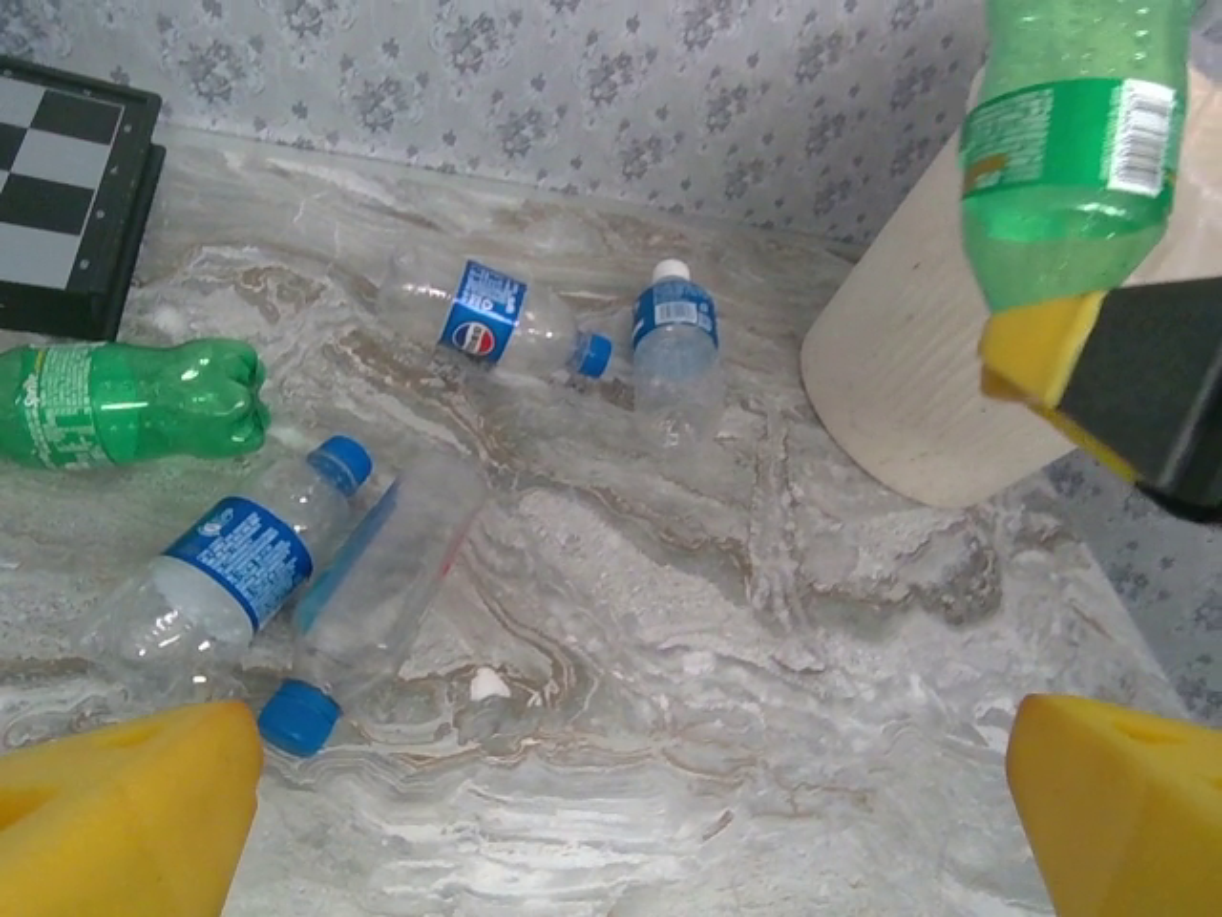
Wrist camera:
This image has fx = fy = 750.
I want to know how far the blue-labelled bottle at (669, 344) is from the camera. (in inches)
Approximately 20.9 inches.

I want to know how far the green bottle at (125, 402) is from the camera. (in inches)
Approximately 13.6 inches.

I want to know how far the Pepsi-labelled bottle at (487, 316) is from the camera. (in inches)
Approximately 18.9 inches.

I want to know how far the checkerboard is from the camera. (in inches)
Approximately 16.3 inches.

